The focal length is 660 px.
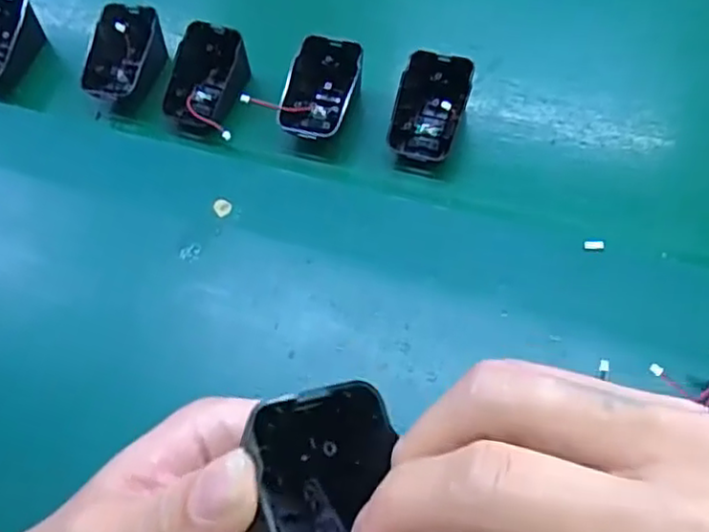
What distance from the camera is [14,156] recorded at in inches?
18.84

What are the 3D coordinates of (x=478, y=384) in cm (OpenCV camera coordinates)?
(2.9, 2.7, 15.0)

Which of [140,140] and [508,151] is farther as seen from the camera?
[140,140]

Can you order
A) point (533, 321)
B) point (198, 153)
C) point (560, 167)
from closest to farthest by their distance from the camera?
point (533, 321), point (560, 167), point (198, 153)

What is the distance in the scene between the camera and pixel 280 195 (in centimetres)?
42.0

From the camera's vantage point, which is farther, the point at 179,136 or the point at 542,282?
the point at 179,136

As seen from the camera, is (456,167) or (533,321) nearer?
(533,321)

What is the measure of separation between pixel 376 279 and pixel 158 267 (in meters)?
0.134

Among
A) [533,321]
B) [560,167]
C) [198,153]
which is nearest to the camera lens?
[533,321]

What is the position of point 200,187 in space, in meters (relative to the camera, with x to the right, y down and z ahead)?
(-0.100, -0.052, 0.436)

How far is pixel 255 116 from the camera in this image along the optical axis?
453mm

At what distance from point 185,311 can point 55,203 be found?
128 mm

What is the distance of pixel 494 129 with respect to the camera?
0.435 metres

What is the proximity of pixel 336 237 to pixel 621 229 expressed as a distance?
17.0 centimetres

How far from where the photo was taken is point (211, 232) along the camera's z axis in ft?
1.354

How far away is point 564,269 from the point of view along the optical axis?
0.364 m

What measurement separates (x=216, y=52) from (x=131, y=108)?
81 mm

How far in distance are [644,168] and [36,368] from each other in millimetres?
390

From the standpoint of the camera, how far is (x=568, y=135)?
42.6 cm

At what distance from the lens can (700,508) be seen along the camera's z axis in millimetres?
122

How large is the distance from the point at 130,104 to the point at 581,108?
1.051 feet

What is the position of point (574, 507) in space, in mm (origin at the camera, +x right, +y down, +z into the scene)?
(43, 47, 126)

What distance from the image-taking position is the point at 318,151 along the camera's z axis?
45.3 centimetres
